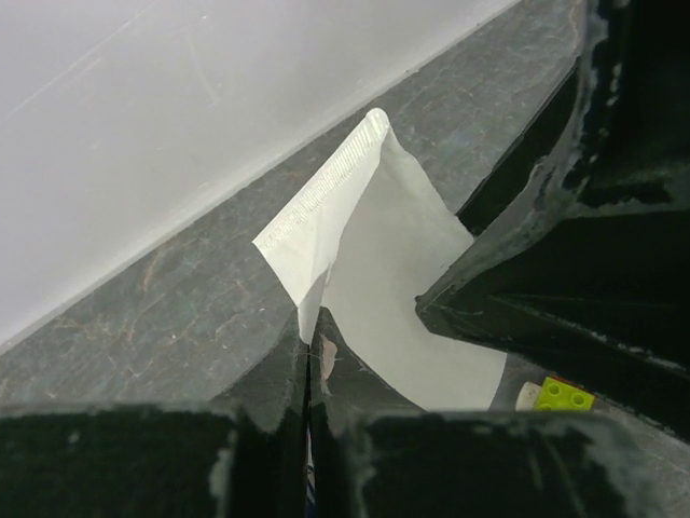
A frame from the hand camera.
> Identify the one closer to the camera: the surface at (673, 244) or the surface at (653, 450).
The surface at (673, 244)
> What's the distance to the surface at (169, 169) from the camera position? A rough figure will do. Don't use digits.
Twenty-three inches
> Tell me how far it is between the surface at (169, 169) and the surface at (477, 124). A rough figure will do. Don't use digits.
Fifteen inches
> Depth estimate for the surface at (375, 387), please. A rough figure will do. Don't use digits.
Three inches
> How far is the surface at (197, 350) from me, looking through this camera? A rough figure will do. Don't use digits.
Twenty-one inches
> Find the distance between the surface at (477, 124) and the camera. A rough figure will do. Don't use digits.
Twenty-one inches
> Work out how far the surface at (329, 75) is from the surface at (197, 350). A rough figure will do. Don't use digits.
Fifteen inches
